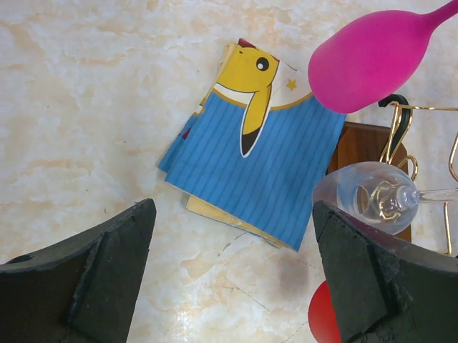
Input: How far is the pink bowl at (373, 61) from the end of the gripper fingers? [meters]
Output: About 0.18 m.
